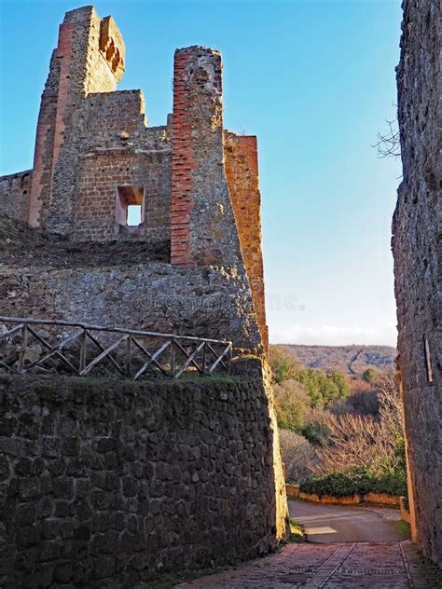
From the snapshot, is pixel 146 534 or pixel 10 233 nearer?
pixel 146 534

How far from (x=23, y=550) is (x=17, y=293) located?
6.19 m

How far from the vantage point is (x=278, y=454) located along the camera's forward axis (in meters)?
10.1

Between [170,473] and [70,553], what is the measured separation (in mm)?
1743

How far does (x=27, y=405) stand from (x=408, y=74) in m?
5.71

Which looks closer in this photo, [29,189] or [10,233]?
[10,233]

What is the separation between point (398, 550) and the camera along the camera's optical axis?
873 cm

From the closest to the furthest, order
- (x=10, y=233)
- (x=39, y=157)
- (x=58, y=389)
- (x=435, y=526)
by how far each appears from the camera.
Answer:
(x=58, y=389) → (x=435, y=526) → (x=10, y=233) → (x=39, y=157)

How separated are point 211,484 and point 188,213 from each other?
5376mm

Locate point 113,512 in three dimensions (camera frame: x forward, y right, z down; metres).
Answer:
(5.50, -1.13, 2.29)

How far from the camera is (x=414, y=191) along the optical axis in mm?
6266

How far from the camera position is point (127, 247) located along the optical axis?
483 inches

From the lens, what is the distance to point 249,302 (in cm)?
998

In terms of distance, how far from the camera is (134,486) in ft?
19.2

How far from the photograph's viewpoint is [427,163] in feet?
17.5

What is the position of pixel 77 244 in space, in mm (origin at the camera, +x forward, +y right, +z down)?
(12578, -3447, -1201)

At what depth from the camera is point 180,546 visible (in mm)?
6336

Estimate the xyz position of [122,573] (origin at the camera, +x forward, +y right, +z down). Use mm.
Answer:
(5430, -1023, 2903)

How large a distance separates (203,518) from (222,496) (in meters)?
0.57

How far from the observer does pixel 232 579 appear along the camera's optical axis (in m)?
6.41

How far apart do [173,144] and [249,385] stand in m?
5.28

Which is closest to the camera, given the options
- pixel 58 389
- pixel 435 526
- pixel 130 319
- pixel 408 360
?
pixel 58 389
